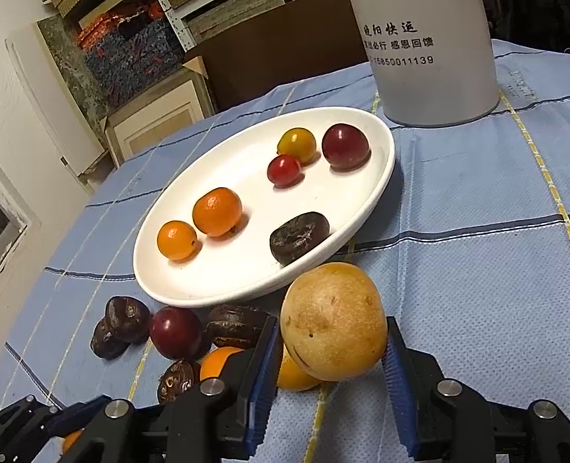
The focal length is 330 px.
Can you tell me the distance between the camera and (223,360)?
167 millimetres

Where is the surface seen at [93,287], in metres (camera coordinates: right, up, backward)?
(-0.250, -0.068, -0.367)

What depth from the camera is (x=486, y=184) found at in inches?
8.28

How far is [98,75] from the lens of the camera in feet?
4.342

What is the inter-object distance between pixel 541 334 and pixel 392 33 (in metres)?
0.269

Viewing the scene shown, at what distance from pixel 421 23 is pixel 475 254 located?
0.206 meters

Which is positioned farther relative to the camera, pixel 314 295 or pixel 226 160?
pixel 226 160

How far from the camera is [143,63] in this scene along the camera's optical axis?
1.254 metres

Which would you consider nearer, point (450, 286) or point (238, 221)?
point (450, 286)

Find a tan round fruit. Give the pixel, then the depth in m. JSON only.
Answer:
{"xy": [334, 321], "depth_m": 0.099}

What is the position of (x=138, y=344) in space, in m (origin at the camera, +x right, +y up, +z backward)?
(-0.130, -0.095, -0.252)

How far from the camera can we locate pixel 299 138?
304 millimetres

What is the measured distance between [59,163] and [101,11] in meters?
0.742

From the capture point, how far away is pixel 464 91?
25.9cm

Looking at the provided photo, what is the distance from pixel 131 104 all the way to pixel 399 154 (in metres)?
1.375

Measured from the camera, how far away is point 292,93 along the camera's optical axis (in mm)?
528

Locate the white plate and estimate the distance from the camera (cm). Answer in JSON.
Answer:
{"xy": [224, 275], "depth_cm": 25.5}

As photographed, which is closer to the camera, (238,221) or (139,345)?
(139,345)

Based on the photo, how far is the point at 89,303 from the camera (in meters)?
0.345
